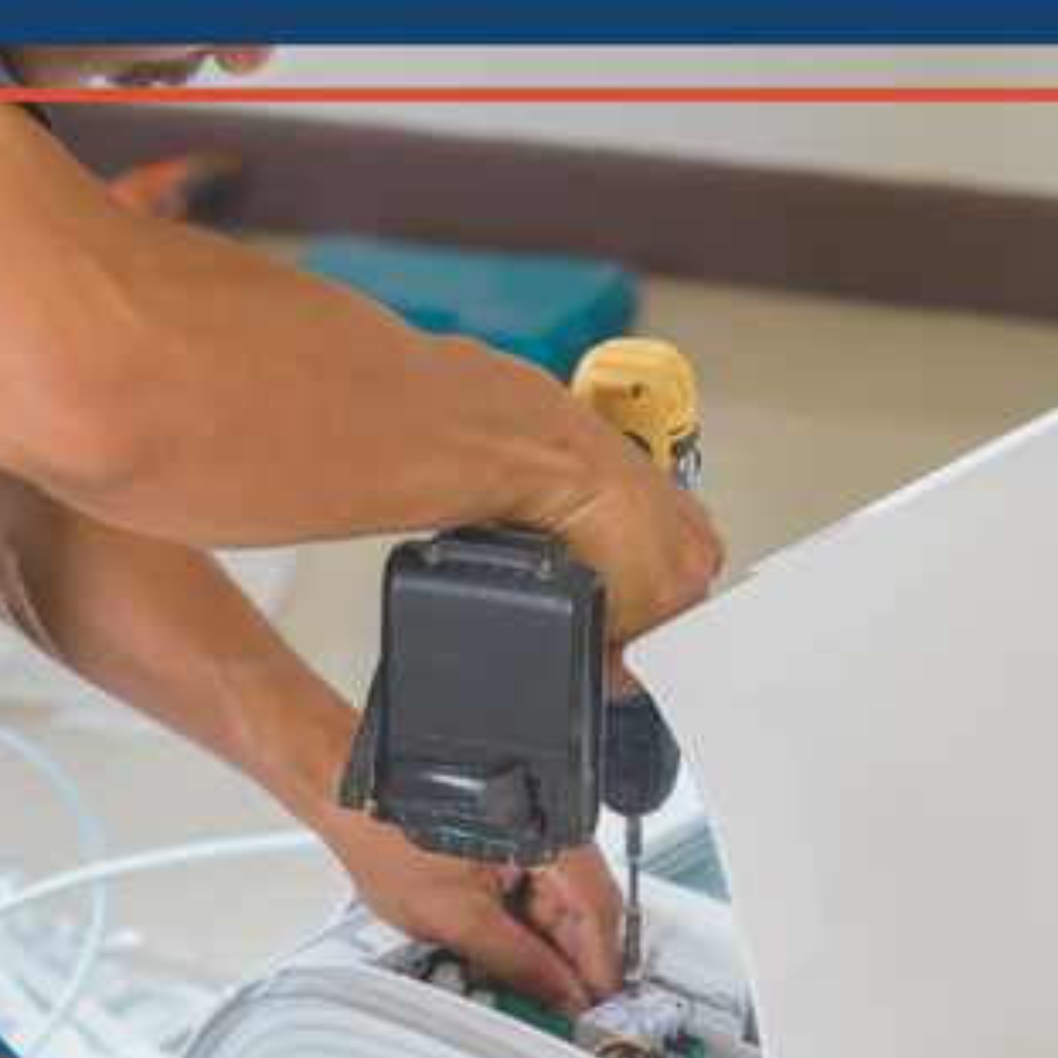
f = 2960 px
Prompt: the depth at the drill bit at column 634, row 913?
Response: ~139.6 centimeters

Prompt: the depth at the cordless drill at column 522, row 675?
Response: ~117.2 centimeters

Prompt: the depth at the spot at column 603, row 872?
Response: ~140.8 centimeters

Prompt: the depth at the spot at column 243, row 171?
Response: ~128.0 centimeters

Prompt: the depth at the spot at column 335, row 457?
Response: ~110.6 centimeters

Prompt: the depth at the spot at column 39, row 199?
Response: ~104.8 centimeters

